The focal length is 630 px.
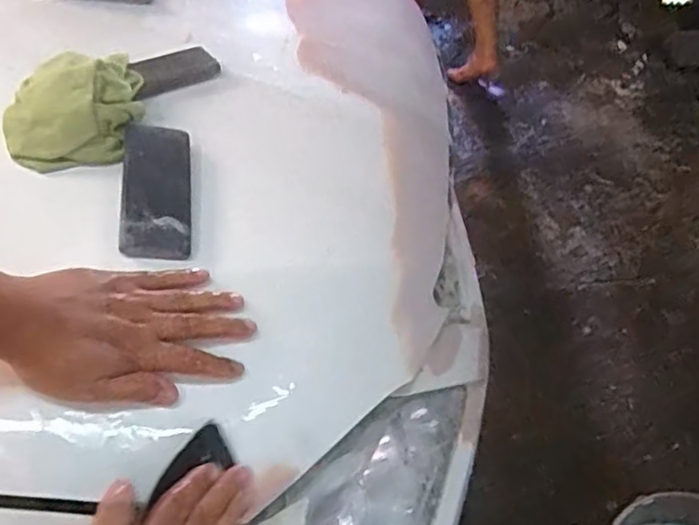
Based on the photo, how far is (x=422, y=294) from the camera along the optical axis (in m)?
0.69

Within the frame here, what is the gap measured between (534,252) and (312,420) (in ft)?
5.47

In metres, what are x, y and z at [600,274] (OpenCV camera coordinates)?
(0.784, 0.039, 1.982)

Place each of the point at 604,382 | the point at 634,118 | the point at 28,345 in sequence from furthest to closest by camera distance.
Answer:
the point at 634,118, the point at 604,382, the point at 28,345

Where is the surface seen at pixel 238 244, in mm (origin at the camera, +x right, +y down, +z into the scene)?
(-100, -16, 571)

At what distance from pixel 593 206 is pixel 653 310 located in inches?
18.80

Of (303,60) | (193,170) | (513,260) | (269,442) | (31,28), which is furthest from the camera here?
(513,260)

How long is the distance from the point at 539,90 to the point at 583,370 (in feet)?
4.71

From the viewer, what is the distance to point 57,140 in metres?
0.55

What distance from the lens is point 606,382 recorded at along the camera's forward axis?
176.3 cm

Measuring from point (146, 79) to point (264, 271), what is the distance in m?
0.25

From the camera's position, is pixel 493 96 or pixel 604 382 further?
pixel 493 96

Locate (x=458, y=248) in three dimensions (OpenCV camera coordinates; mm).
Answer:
(183, -24, 1065)

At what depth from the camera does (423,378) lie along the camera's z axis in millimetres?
682

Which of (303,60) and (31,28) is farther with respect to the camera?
(303,60)

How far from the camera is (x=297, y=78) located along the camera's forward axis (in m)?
0.76

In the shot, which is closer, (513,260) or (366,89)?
(366,89)

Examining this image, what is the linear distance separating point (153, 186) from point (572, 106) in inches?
96.05

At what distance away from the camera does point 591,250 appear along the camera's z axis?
2.06 metres

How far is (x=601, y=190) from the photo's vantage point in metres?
2.27

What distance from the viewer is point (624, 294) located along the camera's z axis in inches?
75.71

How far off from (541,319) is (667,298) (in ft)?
1.28

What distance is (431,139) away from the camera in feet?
2.74
